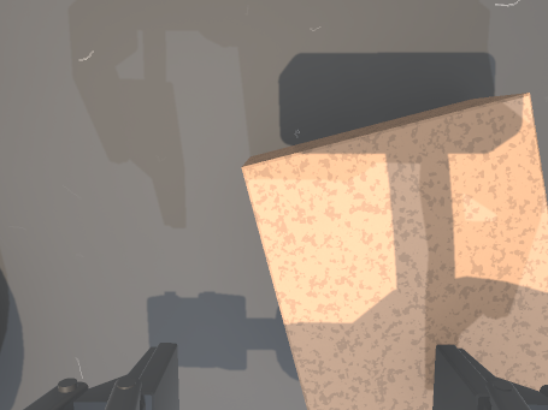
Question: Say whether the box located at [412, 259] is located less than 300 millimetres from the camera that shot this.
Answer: yes

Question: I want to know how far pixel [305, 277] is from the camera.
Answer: about 147 millimetres

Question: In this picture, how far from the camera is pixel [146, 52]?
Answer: about 177 millimetres

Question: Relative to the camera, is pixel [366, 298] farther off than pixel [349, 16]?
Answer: no

